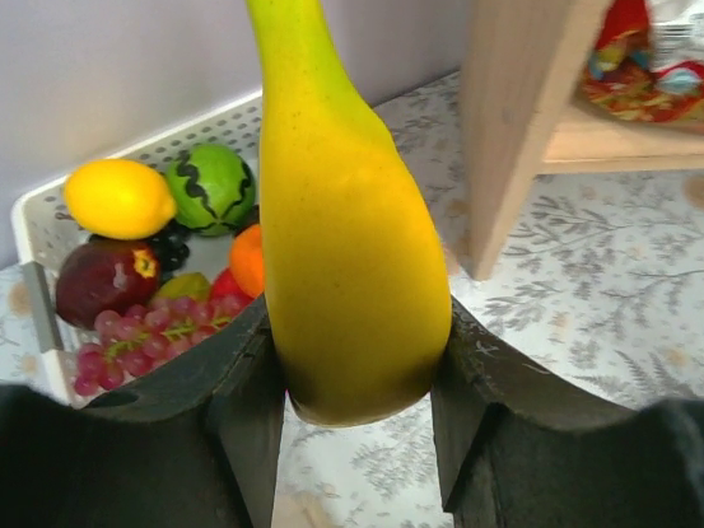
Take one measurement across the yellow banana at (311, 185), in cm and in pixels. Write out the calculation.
Real size ~ 2.5 cm
Edges: (259, 194), (408, 169)
Apparent size = sqrt((408 - 259)**2 + (194 - 169)**2) = 151 px
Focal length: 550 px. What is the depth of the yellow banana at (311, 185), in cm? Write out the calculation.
Distance from the camera = focal length * real size / apparent size = 550 * 2.5 / 151 = 9.1 cm
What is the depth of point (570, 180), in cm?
52.4
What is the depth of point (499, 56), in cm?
32.9
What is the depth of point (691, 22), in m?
0.218
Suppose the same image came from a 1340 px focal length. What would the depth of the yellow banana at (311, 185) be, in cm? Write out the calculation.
Distance from the camera = focal length * real size / apparent size = 1340 * 2.5 / 151 = 22.2 cm
